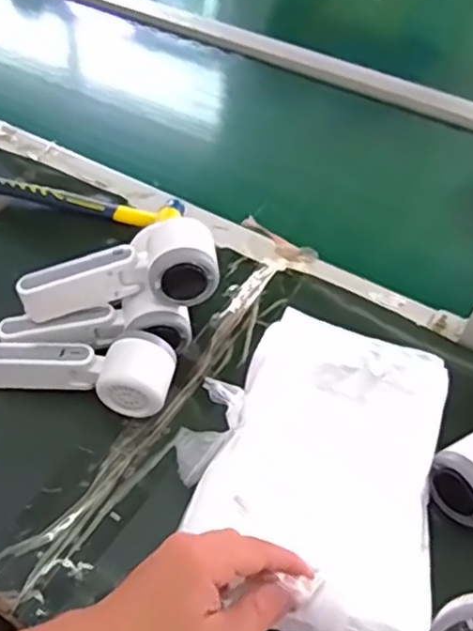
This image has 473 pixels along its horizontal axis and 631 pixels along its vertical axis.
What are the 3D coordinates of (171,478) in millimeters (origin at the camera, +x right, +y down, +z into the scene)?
(-53, 132, 519)

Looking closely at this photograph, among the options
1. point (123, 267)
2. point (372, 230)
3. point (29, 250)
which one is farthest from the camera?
point (372, 230)

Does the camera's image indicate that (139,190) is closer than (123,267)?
No

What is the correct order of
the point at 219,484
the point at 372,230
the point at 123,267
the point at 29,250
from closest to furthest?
the point at 219,484 → the point at 123,267 → the point at 29,250 → the point at 372,230

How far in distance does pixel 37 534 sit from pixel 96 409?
12.2 centimetres

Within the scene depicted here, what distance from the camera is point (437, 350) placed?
611 millimetres

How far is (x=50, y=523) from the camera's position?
0.488 m

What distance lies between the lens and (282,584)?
365mm

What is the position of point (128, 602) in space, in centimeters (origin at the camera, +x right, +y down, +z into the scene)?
(-6.2, 16.6, 36.1)

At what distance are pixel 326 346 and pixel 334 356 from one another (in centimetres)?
1.1

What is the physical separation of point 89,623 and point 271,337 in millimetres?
273

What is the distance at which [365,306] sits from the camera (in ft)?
2.079

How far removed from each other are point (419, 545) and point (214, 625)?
7.25 inches

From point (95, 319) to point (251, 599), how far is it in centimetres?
30.1

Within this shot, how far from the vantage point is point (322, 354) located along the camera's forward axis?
1.767 ft

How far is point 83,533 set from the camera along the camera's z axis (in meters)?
0.484

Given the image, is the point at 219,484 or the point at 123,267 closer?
the point at 219,484

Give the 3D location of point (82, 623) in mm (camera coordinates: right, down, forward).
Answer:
(-89, 178, 357)

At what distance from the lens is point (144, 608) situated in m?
0.357

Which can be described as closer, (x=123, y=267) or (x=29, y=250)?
(x=123, y=267)

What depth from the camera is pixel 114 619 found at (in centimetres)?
35.6

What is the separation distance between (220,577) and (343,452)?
0.178m

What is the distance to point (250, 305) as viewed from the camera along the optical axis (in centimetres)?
64.1
